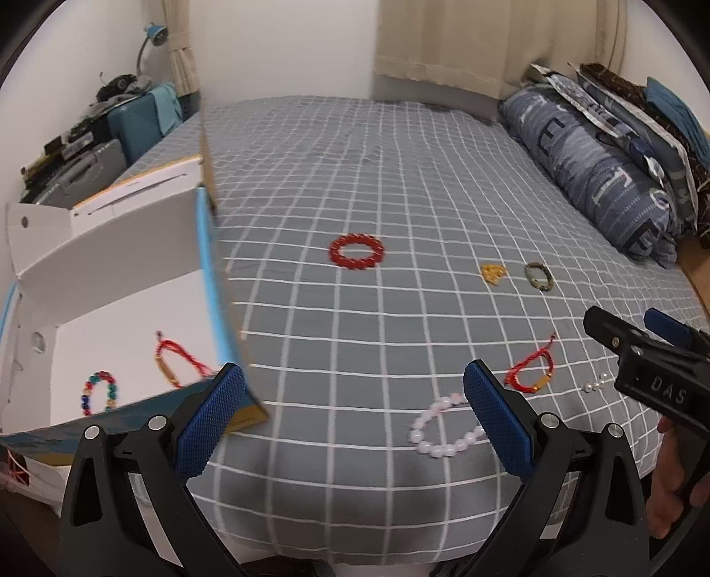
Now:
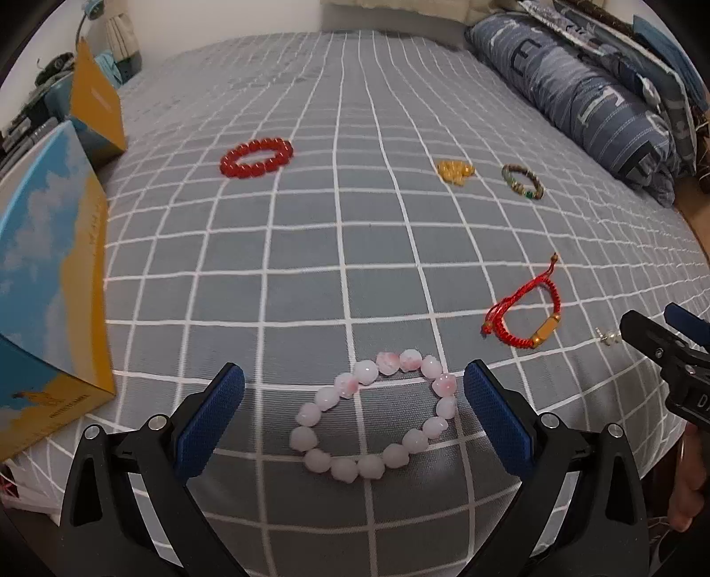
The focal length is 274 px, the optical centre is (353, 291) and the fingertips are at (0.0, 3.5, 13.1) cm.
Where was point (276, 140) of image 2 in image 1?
[370, 238]
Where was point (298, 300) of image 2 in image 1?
[405, 362]
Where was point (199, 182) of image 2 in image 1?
[316, 266]
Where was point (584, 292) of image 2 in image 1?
[573, 358]
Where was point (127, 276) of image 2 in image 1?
[269, 333]
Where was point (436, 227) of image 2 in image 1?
[481, 318]
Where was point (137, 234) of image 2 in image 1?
[271, 301]
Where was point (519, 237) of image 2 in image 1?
[531, 323]
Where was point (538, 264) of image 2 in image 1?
[541, 341]
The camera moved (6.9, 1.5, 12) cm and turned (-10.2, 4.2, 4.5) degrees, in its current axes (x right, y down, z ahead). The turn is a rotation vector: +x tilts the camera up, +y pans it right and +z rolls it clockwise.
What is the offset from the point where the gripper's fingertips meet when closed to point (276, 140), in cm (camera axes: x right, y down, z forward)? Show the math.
In image 1: (370, 238)
Lens distortion: too large to triangulate
Depth by eye ~ 24.9 cm
Right of the camera ~ -8.1 cm
Down from the camera ~ -15.9 cm
From the fingertips = (right, down, depth) - fingertips = (-8.1, -15.9, 24.9) - (0.0, 3.5, 13.1) = (-8.1, -19.4, 11.8) cm
Between the fingers? no
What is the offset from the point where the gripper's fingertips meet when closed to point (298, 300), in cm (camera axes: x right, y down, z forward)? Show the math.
In image 1: (405, 362)
Lens distortion: small
With the camera's turn undone = (405, 362) rotated by (10.2, -4.2, -4.5) degrees = (387, 308)
Disparity in x = 387 - 298 = 89 px
Pixels from centre = 387 - 353 = 34 px
Depth = (focal length * move right - pixels from centre * move ahead) / disparity = (274 * 6.9 - 34 * 12) / 89 = (1890.6 - 408) / 89 = 1482.6 / 89 = 16.7 cm
Right of the camera = (x - centre x) * depth / focal length = (298 - 353) * 16.7 / 274 = -3.4 cm
Down from the camera = (y - centre y) * depth / focal length = (300 - 291) * 16.7 / 274 = 0.5 cm
From the fingertips = (right, down, depth) - fingertips = (-3.4, 0.5, 16.7) - (0.0, 3.5, 13.1) = (-3.4, -3.0, 3.6) cm
Between the fingers? no
